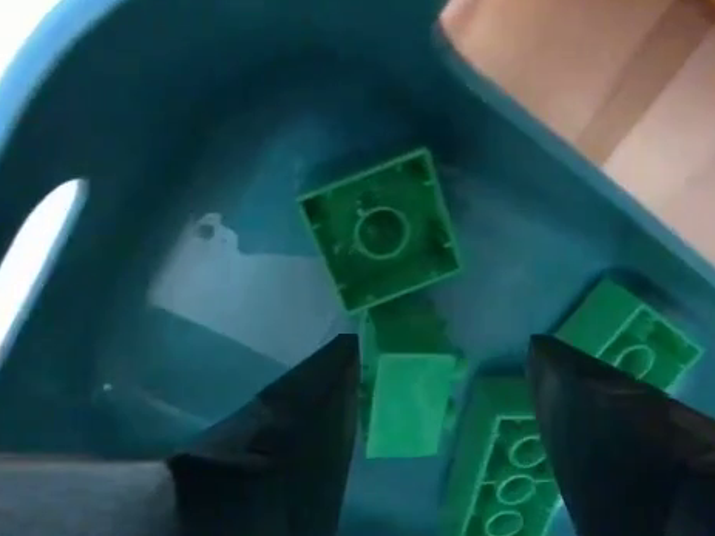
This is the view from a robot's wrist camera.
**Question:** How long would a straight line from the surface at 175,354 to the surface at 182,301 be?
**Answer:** 0.7 in

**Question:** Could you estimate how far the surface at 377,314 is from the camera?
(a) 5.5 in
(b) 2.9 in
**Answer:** a

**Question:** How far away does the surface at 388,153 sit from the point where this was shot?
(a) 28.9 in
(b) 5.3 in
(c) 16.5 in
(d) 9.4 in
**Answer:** b

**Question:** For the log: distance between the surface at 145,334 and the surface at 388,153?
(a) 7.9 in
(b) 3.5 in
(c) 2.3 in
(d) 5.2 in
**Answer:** b

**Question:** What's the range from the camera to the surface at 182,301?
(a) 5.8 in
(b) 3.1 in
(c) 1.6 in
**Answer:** a

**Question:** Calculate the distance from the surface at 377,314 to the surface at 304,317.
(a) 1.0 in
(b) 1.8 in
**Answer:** a

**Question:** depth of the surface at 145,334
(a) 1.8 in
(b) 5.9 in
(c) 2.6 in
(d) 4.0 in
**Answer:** b

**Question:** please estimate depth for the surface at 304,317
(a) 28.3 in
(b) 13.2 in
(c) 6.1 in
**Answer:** c

